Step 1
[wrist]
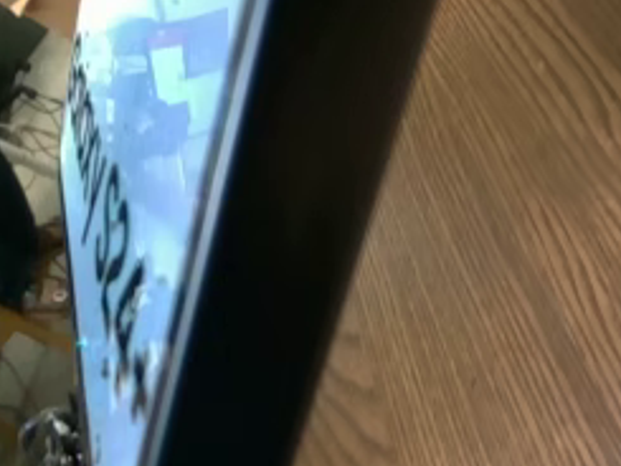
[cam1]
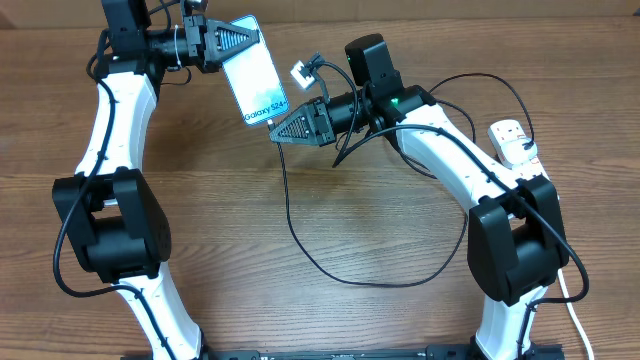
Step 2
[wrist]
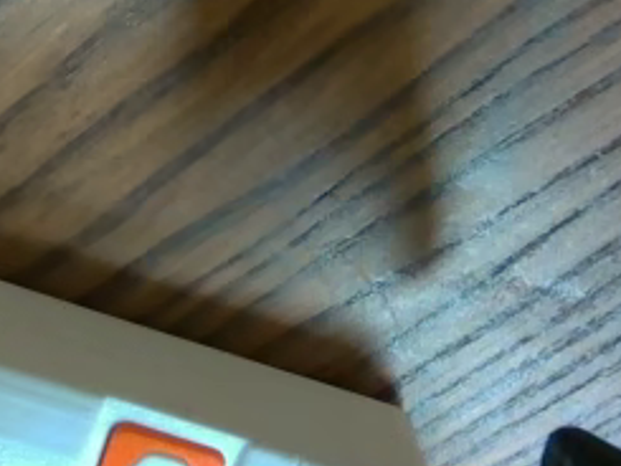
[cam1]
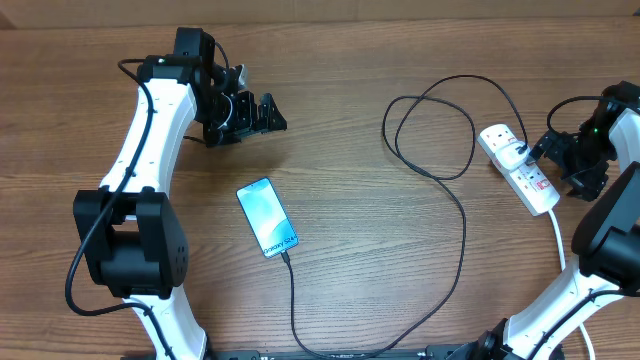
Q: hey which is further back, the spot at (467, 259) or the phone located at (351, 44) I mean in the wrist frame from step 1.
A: The spot at (467, 259).
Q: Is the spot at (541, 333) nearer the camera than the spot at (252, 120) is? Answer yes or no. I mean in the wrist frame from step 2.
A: No.
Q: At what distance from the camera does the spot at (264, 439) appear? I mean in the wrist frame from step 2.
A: Approx. 11.5 centimetres.
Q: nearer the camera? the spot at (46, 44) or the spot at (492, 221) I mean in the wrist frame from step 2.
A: The spot at (46, 44).
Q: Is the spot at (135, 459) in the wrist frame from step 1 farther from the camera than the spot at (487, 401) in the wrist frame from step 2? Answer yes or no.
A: No.
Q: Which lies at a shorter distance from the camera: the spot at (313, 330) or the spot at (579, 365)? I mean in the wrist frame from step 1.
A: The spot at (313, 330).
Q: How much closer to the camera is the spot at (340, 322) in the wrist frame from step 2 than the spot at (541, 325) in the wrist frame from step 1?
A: 22.0 centimetres.
